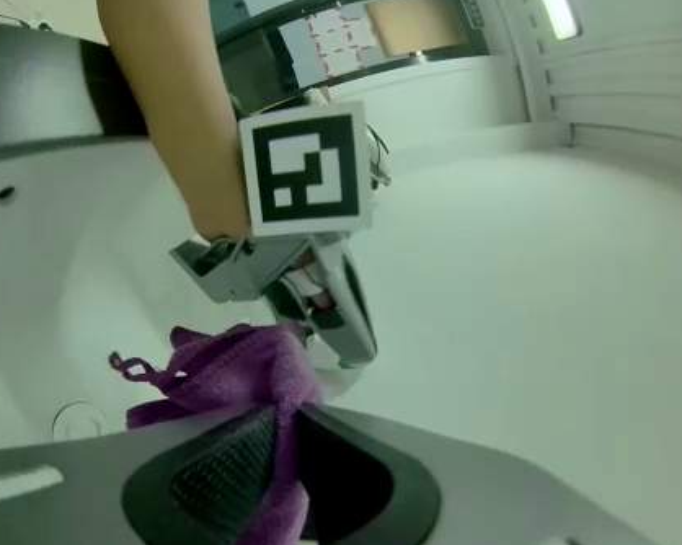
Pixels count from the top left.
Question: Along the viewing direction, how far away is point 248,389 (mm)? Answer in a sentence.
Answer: Point 248,389 has a depth from the camera of 102 mm.

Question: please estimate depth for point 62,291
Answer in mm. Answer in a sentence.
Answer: The distance from the camera to point 62,291 is 135 mm.

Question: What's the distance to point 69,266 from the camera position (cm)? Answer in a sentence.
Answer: Relative to the camera, point 69,266 sits at a depth of 14.2 cm.

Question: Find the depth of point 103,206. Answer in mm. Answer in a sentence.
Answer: From the viewpoint of this photo, point 103,206 is 177 mm away.

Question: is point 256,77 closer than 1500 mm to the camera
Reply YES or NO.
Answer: NO

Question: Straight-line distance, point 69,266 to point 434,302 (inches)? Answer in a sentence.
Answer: The direct distance between point 69,266 and point 434,302 works out to 23.3 in.

